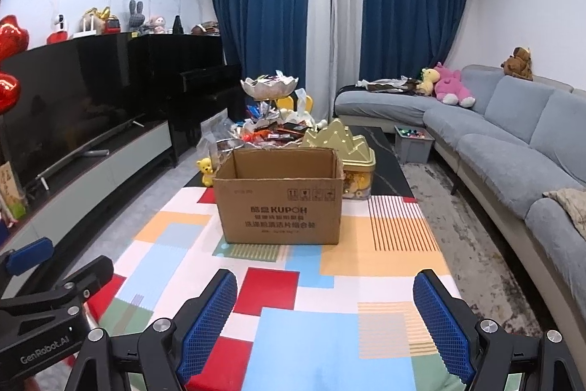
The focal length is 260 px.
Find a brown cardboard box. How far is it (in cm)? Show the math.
Location: (273, 196)
Endpoints: (215, 196), (342, 196)
Apparent span = 342 − 215 = 127 px
True span ≈ 22.9 cm
Depth = focal length × true span ÷ apparent span = 260 × 22.9 ÷ 127 = 46.9 cm
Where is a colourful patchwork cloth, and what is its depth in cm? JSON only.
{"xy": [325, 360], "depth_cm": 30.3}
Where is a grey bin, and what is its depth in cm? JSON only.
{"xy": [411, 149], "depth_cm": 184.5}
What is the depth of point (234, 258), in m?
0.472
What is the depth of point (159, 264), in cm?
43.7
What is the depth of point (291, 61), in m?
2.491
